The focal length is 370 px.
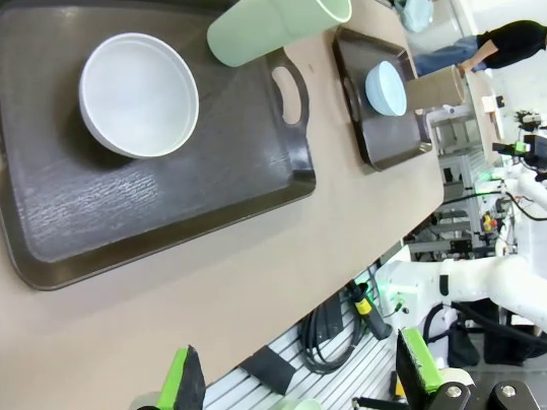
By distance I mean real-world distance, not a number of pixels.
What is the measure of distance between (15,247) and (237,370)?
1.593ft

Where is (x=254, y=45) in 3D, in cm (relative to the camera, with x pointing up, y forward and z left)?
(19.4, 41.8, 2.3)

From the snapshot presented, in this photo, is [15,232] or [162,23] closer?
[15,232]

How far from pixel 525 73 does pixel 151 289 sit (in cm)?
396.8

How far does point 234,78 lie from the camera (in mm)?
489

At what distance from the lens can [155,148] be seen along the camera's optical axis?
335 mm

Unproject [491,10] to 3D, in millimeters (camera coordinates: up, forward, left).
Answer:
(1932, 2832, -2150)

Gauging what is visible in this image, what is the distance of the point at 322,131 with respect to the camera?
26.80 inches

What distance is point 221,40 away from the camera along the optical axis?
0.429m

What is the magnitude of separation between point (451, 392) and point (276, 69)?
565 mm

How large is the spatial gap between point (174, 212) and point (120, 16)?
227 millimetres

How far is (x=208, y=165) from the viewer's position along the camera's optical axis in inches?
17.15

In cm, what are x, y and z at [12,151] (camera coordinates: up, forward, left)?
(4.5, 25.0, 21.6)

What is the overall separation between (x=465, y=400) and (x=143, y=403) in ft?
0.303

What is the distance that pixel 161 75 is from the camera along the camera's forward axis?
341 mm

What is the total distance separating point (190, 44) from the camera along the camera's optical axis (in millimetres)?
425

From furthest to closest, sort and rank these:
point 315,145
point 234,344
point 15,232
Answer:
point 315,145 > point 234,344 > point 15,232

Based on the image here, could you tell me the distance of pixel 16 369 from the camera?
23.0 centimetres

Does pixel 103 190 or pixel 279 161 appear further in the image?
pixel 279 161

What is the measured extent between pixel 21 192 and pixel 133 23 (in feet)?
0.729

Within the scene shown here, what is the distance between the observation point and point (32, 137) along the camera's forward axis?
0.266m

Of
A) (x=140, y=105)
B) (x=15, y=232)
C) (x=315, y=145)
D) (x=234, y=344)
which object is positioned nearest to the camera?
(x=15, y=232)

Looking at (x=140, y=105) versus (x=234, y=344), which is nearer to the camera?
(x=140, y=105)
